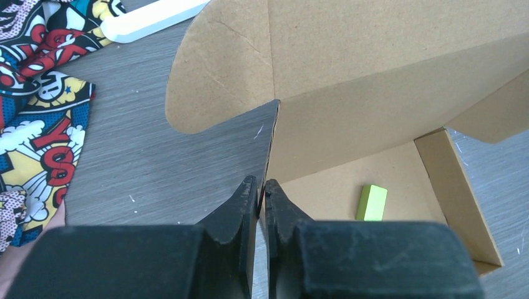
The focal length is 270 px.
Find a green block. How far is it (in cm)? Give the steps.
Position in the image: (370, 213)
Endpoints: (360, 201), (384, 206)
Span in the image = √((384 - 360)² + (206 - 201)²) = 25 px
Physical span ≈ 3.2 cm
Depth = focal length · physical span / span in the image = 270 · 3.2 / 25 = 34.6 cm
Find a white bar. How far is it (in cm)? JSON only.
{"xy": [127, 27], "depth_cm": 36.2}
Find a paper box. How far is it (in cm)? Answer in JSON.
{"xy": [382, 71], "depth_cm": 14.4}
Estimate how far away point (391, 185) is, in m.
0.391
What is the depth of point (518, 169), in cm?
42.1
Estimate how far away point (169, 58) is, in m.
0.383
